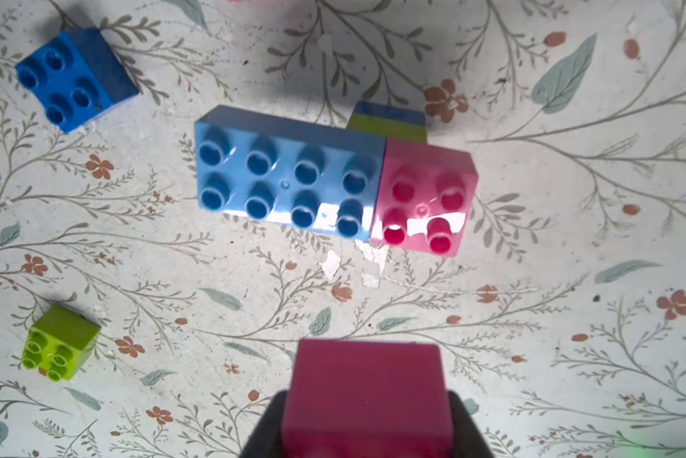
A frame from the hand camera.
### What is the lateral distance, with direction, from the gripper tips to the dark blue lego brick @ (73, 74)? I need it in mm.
Something like 128 millimeters left.

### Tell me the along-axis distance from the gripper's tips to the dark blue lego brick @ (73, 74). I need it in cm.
10.6 centimeters.

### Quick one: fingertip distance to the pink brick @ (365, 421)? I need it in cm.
The pink brick @ (365, 421) is 2.4 centimeters away.

